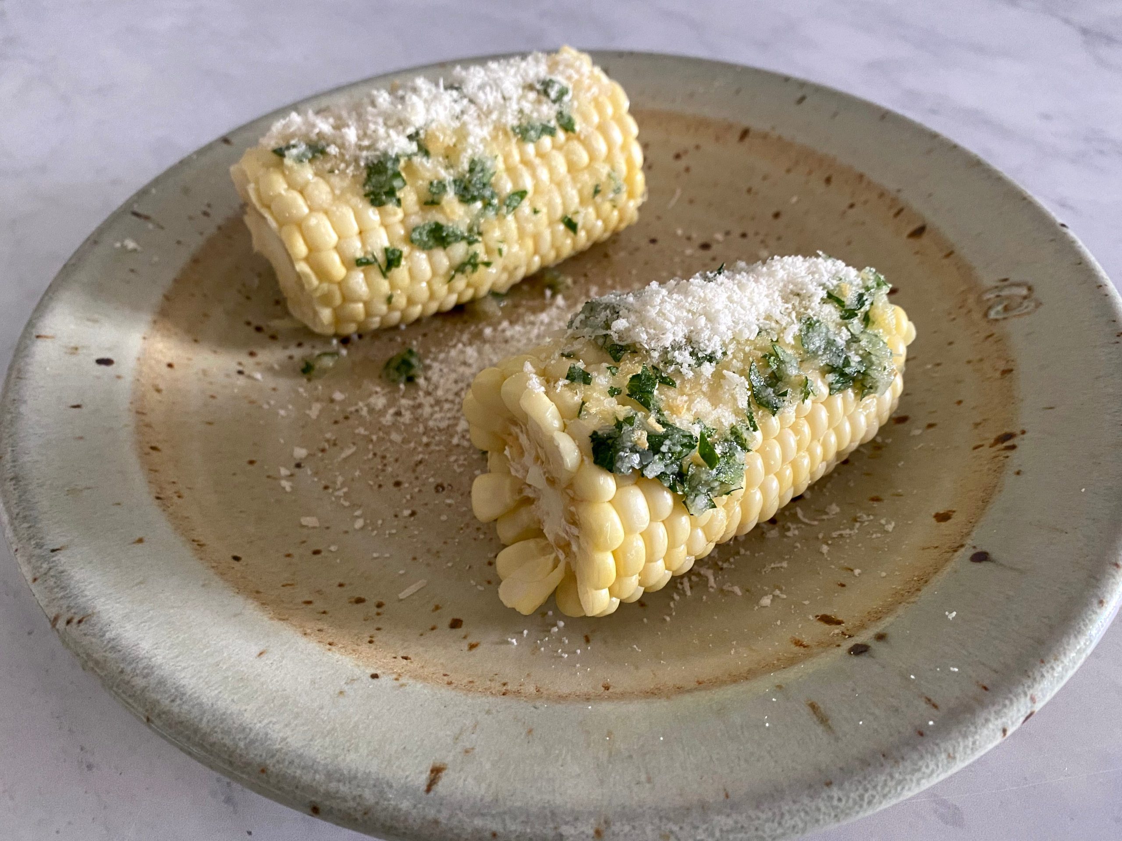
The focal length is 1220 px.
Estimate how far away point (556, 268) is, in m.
0.339
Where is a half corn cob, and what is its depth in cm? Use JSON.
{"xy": [676, 422], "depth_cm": 23.5}
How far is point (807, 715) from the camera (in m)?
0.214
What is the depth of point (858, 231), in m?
0.319
